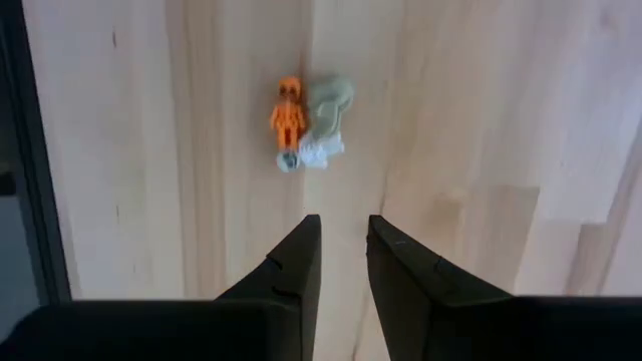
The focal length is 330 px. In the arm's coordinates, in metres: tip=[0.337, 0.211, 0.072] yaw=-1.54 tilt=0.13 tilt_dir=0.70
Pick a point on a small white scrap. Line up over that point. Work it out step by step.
Small white scrap: at (317, 152)
Going straight down, the gripper lands at: (349, 179)
Gap right in the image ≈ -0.016 m
Gap up in the image ≈ 0.018 m
Image right, in the arm's axes = (cos(yaw), sin(yaw)) = (cos(-1.54), sin(-1.54)) = (0.031, -1.000)
Image up, in the arm's axes = (-sin(yaw), cos(yaw)) = (1.000, 0.031)
Move = gap right × image right + gap up × image up = -0.016 × (0.031, -1.000) + 0.018 × (1.000, 0.031) = (0.018, 0.017) m
Target = tip + move = (0.337, 0.211) + (0.018, 0.017) = (0.355, 0.228) m
Length of the move = √(0.018² + 0.017²) = 0.025 m
Already lined up (within 0.02 m)? 0.025 ≥ 0.02, so no
